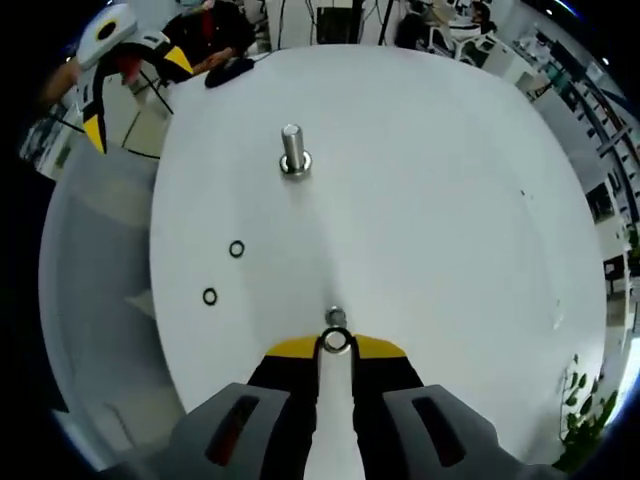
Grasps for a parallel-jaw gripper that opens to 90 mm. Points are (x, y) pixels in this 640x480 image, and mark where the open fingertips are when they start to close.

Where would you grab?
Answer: [[274, 156], [314, 149]]

